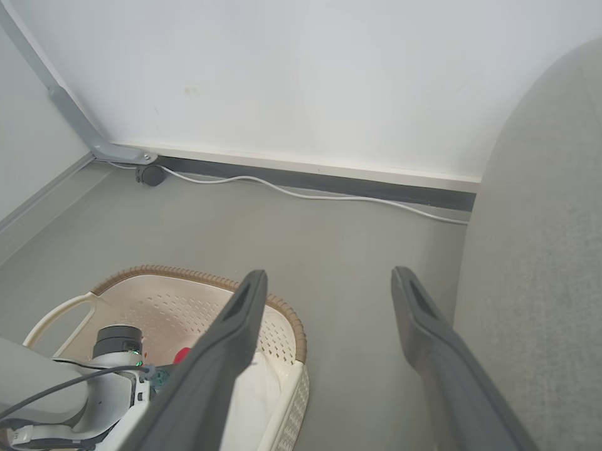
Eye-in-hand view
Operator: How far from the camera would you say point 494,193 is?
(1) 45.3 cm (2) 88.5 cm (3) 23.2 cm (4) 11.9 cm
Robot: (3)
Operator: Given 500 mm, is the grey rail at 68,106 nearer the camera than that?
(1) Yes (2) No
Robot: (2)
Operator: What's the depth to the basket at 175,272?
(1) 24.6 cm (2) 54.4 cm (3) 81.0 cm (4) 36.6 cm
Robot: (4)
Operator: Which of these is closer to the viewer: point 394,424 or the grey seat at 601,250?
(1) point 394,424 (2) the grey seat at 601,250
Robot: (2)
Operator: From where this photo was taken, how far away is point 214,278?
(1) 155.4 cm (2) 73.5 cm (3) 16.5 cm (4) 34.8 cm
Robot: (4)
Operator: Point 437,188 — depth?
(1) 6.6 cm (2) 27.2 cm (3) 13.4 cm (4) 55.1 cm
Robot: (4)
